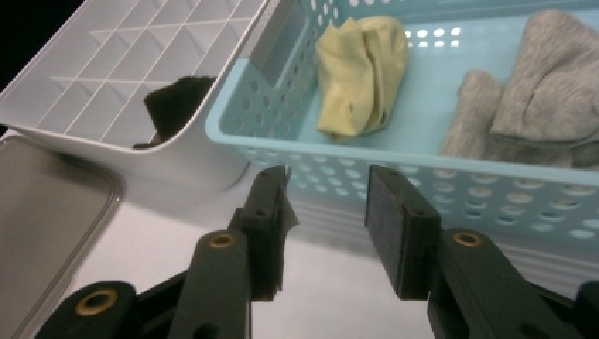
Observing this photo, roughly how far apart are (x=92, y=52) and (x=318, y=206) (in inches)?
15.18

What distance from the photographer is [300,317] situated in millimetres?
187

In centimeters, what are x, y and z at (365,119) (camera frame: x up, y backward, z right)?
(3.3, -20.2, 4.3)

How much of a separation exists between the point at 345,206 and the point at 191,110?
13.0 centimetres

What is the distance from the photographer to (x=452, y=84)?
0.23 m

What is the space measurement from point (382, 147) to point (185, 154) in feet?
0.45

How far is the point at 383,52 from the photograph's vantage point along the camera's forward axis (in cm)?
22.1

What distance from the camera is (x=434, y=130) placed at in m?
0.22

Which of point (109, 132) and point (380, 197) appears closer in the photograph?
point (380, 197)

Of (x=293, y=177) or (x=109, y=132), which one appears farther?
(x=109, y=132)

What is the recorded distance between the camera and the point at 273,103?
0.728ft

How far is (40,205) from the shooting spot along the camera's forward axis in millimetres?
340

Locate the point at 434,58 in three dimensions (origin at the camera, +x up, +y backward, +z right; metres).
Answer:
(0.090, -0.247, 0.109)

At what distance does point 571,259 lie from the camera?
5.88 inches

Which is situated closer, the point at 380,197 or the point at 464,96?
the point at 380,197

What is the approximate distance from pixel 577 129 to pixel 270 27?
187mm

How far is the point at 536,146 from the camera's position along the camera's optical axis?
15.3cm

